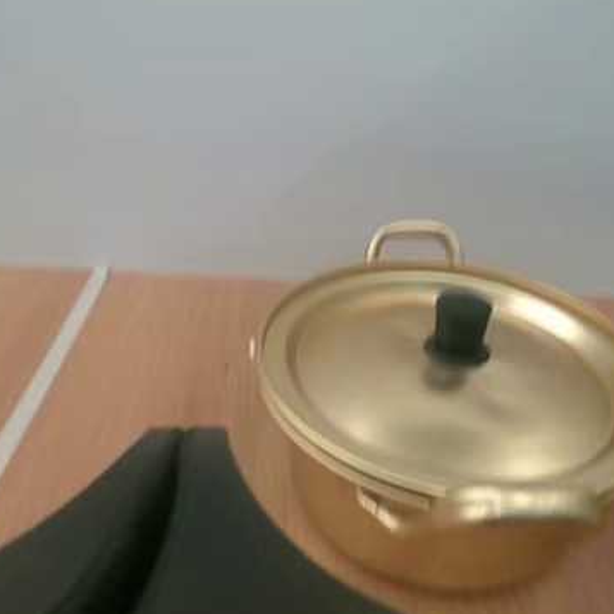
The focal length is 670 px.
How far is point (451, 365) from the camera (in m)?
0.282
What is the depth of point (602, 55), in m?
0.410
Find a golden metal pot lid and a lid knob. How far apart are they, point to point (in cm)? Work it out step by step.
Golden metal pot lid: pixel (506, 384), depth ≈ 28.1 cm
Lid knob: pixel (456, 343), depth ≈ 27.9 cm
Difference across the image ≈ 2.8 cm
Depth difference = 28.1 − 27.9 = 0.2 cm
Total distance = √(difference across the image² + depth difference²) = √(2.8² + 0.2²) = 2.8 cm
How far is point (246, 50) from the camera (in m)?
0.420
